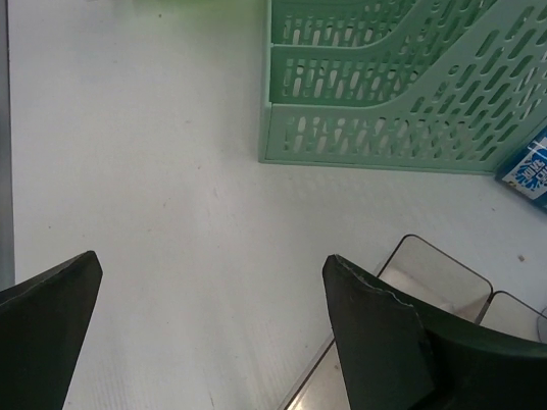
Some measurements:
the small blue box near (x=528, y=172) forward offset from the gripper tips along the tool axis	199 millimeters
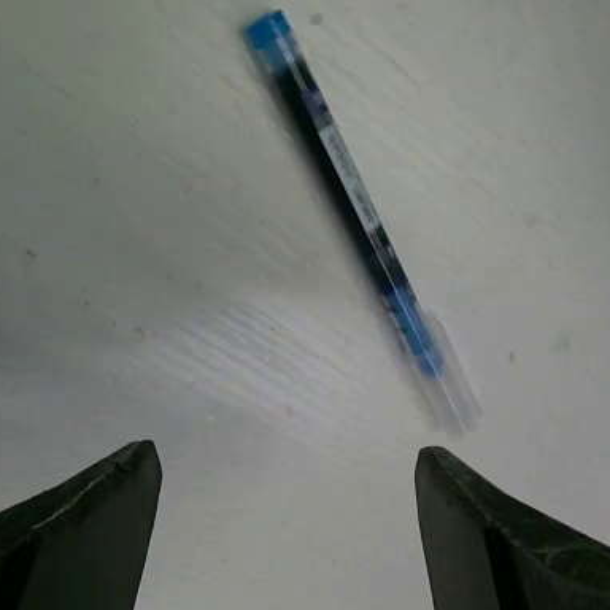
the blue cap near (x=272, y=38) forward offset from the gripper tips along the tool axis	70 millimeters
